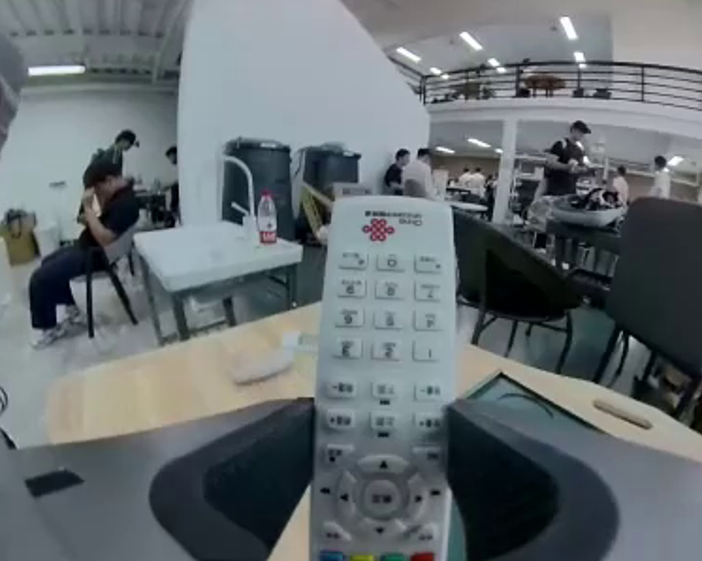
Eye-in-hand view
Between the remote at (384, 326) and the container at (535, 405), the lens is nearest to the remote.
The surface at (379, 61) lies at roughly 3.42 m from the camera.
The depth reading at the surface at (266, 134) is 2.44 m.
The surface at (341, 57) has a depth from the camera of 2.89 m.
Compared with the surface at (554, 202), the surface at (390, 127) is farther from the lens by 2.72 m.
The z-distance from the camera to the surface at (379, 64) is 3.43 m.
